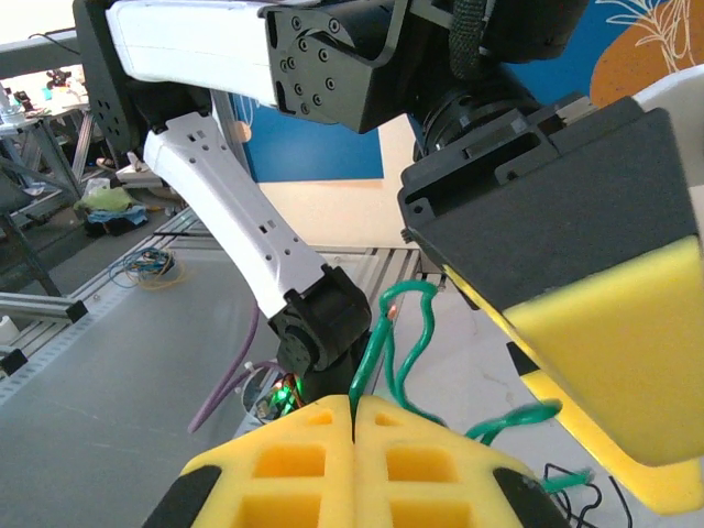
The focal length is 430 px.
Measured from the camera, is the spot at (333, 378) farther than the spot at (365, 142)? (Y/N)
N

Given 2.3 inches, is the spot at (674, 229) nearer the camera than that? (Y/N)
N

what is distance of the spot at (51, 213) to the camera
Measure in inches. Leave out the unit.
131.5

Between the spot at (598, 282) and the spot at (240, 256), which is further from where the shot was taken?
spot at (240, 256)

I'd like the distance from the camera to the spot at (616, 300). Measure in inches. Leave out the unit.
3.0

